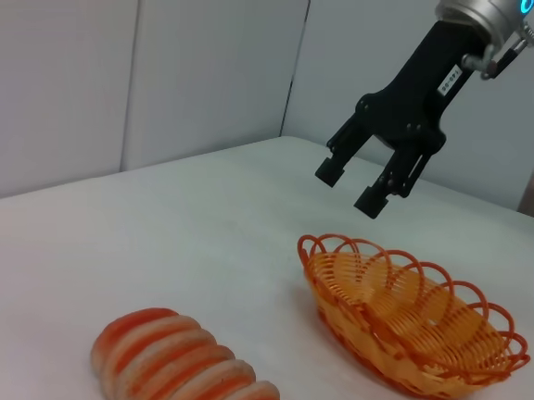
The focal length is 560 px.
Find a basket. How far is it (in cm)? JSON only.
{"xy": [407, 320], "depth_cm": 41.1}
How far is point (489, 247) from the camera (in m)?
0.623
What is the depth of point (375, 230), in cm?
59.2
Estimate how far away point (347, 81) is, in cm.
84.7
